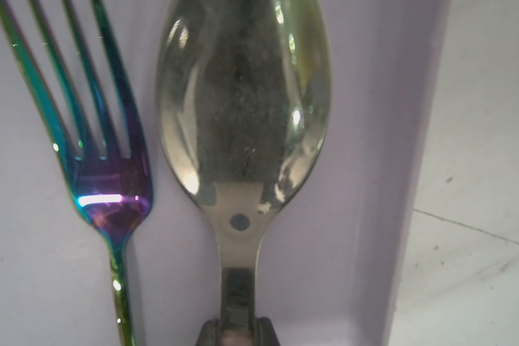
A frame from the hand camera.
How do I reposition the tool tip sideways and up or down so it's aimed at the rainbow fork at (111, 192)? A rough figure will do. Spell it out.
Left four centimetres, up five centimetres.
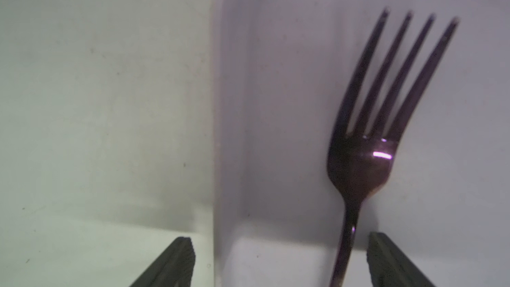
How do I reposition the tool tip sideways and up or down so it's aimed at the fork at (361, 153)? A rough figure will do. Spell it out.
Right three centimetres, up four centimetres.
